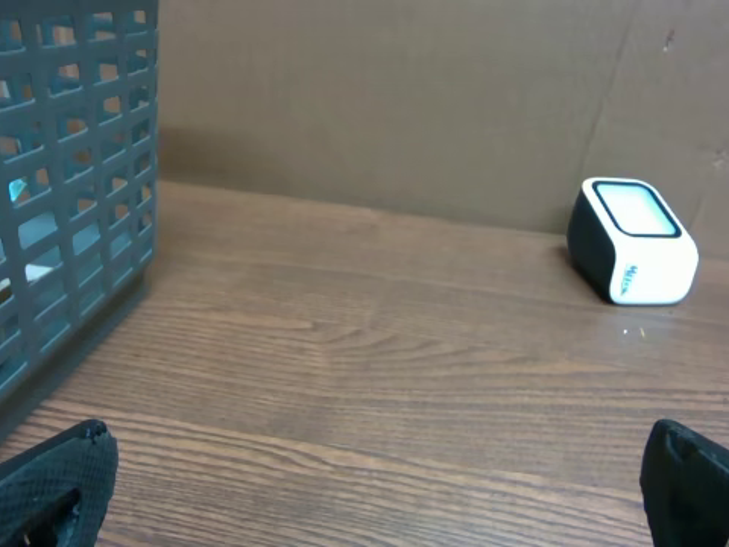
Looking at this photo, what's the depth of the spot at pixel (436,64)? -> approximately 545 mm
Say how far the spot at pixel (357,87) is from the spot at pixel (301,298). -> approximately 277 mm
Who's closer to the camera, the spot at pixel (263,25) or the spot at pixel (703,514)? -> the spot at pixel (703,514)
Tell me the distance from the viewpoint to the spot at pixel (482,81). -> approximately 544 mm
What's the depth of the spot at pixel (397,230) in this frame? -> approximately 579 mm
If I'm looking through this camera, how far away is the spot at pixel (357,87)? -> approximately 571 mm
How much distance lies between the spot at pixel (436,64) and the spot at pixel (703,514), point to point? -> approximately 544 mm
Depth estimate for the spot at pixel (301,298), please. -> approximately 437 mm
